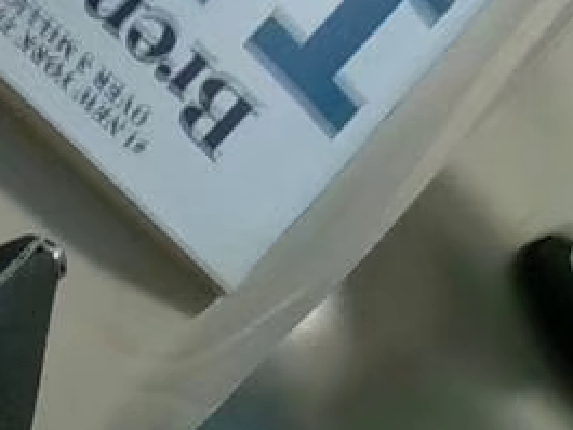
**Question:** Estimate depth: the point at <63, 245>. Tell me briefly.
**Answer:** Estimated at 150 mm.

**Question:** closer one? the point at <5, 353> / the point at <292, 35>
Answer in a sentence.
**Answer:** Pretty sure it's the point at <5, 353>.

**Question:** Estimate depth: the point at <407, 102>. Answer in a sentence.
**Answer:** Its depth is about 168 mm.

